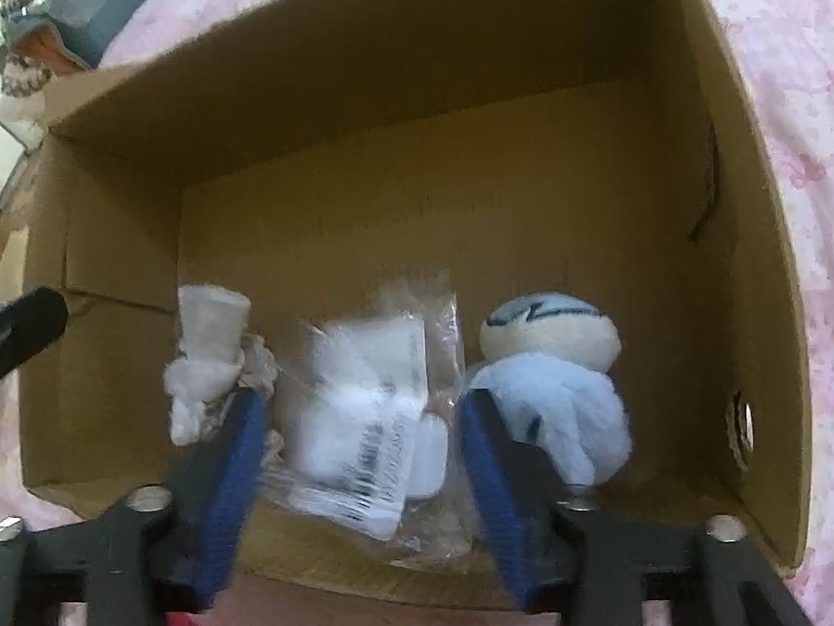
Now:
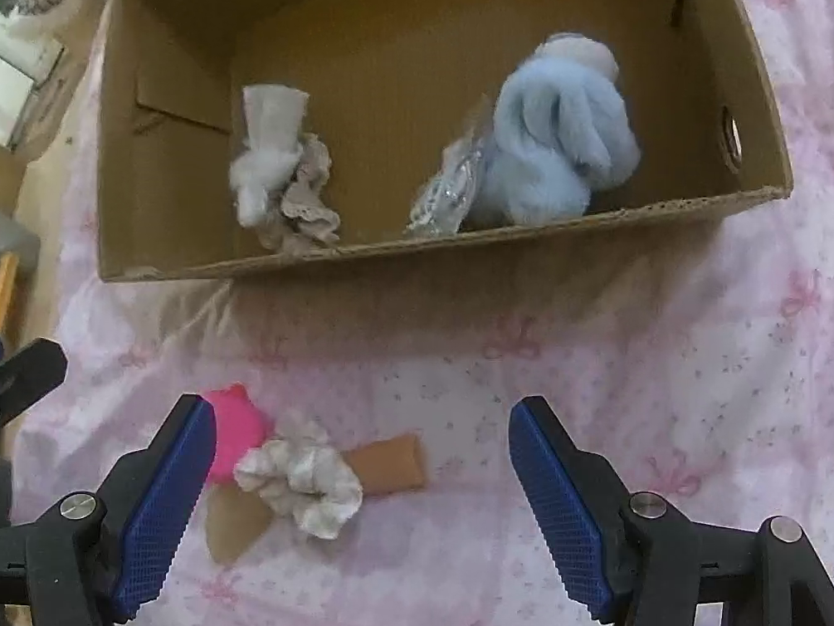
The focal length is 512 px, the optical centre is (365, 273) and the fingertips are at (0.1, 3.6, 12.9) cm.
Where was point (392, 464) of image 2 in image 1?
out of view
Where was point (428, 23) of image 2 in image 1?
[400, 214]
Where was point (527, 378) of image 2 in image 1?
out of view
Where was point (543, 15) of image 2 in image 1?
[535, 205]
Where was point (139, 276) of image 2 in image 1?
[56, 500]
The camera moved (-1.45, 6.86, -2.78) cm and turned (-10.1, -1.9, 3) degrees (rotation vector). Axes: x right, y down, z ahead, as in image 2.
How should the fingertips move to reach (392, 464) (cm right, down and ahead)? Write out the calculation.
In image 1: out of view, so can't triangulate
Depth by eye ≈ 20.6 cm
Right of the camera ≈ 1.2 cm
Down from the camera ≈ 8.1 cm
Offset = (right, down, depth) - fingertips = (1.2, 8.1, 20.6) - (0.1, 3.6, 12.9) = (1.1, 4.5, 7.7) cm
If I closed now, would that point be between the fingertips? no
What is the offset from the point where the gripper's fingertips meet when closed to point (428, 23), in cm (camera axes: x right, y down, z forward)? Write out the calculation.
In image 1: (400, 214)
Lens distortion: too large to triangulate
Depth by eye ≈ 25.3 cm
Right of the camera ≈ 3.4 cm
Down from the camera ≈ -13.6 cm
Offset = (right, down, depth) - fingertips = (3.4, -13.6, 25.3) - (0.1, 3.6, 12.9) = (3.3, -17.2, 12.4) cm
If I closed now, would that point be between the fingertips? no
